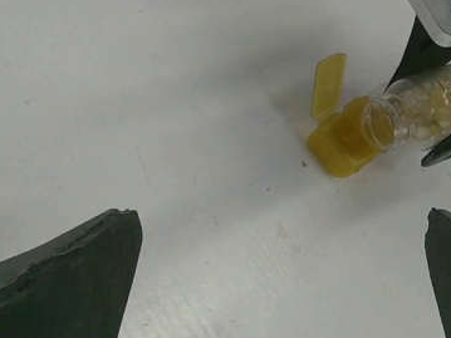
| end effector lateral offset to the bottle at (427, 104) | Right by 9 cm. |
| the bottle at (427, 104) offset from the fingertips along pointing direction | 14 cm. |
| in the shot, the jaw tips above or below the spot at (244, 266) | Above. |
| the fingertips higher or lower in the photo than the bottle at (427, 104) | Lower. |
